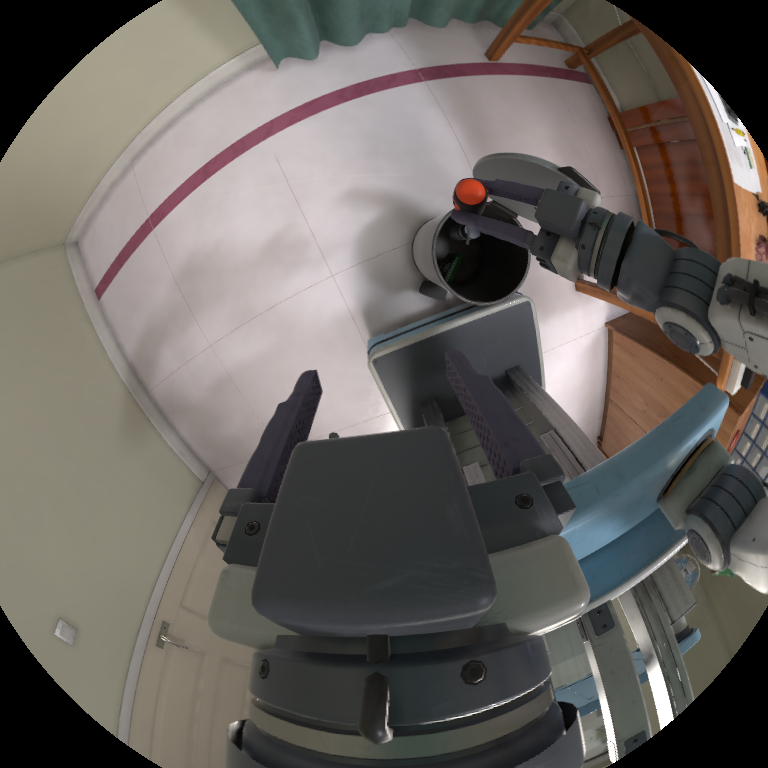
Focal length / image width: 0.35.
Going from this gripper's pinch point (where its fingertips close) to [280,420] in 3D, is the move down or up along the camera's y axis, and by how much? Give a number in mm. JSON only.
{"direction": "down", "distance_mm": 25}

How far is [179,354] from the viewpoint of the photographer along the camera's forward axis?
3.152ft

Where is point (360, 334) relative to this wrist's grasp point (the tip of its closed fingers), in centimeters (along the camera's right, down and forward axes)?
(-8.5, -17.4, 79.8)

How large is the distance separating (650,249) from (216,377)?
4.306ft

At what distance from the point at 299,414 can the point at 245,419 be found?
1189 millimetres

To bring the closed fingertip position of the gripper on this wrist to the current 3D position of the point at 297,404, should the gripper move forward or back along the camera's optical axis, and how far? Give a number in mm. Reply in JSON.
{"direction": "back", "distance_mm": 39}

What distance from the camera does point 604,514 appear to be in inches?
6.96

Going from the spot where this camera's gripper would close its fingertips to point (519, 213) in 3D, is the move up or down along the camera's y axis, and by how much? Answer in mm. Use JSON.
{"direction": "up", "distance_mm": 369}

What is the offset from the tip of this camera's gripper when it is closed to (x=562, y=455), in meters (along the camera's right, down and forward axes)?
(0.383, 0.161, 0.302)

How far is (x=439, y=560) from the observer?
0.088 ft

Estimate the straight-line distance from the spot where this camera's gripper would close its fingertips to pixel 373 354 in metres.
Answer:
0.611

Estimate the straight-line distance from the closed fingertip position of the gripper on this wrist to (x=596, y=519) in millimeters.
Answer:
251

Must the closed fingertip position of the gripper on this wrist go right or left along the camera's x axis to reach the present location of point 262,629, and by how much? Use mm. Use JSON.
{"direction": "left", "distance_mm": 22}

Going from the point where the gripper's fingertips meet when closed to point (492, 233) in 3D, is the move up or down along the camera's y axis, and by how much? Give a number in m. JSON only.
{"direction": "up", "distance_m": 0.141}

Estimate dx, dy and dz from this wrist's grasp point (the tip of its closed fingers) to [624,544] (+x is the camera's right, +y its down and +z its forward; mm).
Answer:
(351, 241, 56)

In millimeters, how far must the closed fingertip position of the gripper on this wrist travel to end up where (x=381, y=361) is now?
615

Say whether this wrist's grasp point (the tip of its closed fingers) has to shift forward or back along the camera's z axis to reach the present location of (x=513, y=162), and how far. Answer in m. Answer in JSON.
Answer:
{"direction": "forward", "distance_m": 0.106}

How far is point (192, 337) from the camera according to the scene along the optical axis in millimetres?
929

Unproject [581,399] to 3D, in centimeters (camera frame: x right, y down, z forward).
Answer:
(105.0, 8.2, 115.1)

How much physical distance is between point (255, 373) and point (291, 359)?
0.181 metres
